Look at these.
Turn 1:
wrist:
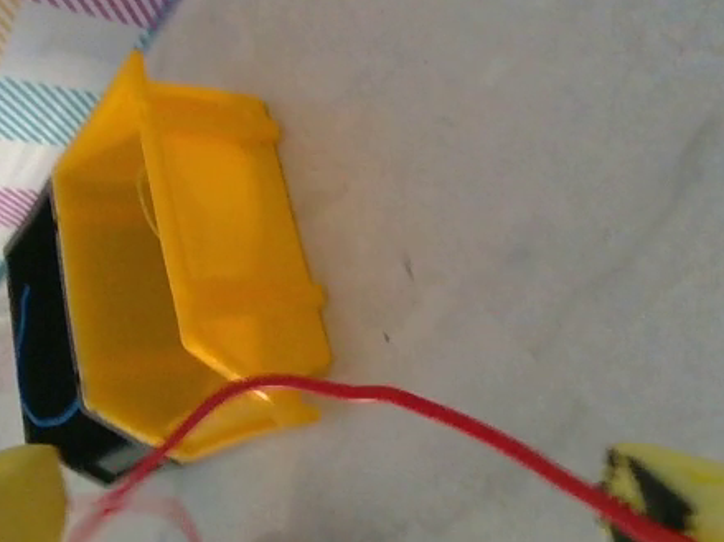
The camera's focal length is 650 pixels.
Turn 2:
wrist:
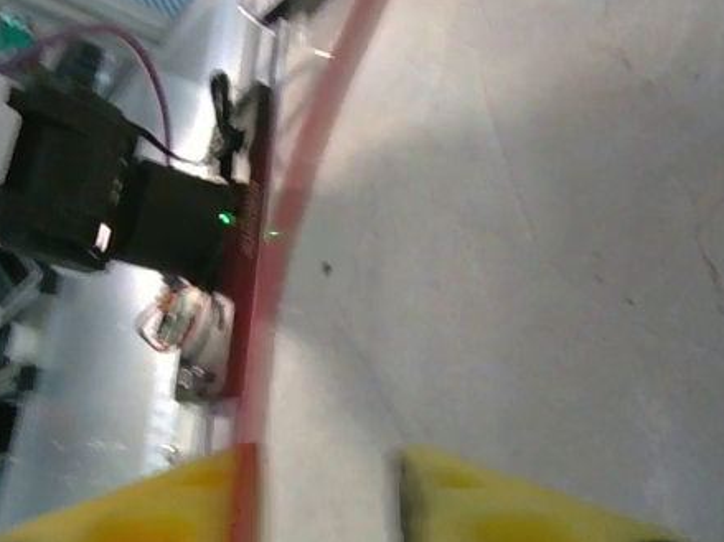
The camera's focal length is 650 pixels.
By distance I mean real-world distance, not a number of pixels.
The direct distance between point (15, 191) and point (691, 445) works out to 28.1 cm.
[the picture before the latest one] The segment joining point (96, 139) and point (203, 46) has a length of 9.9 cm.
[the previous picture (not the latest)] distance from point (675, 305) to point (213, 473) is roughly 29.0 cm
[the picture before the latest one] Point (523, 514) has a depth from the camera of 23.7 cm.
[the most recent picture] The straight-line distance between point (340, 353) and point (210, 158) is 20.1 cm.
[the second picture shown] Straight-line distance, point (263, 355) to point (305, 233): 6.6 cm.
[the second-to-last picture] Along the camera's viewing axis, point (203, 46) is 38.8 cm out.
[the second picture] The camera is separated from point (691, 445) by 15.7 cm.
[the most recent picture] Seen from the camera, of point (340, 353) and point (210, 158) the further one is point (210, 158).
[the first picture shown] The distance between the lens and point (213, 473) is 39.2 cm.
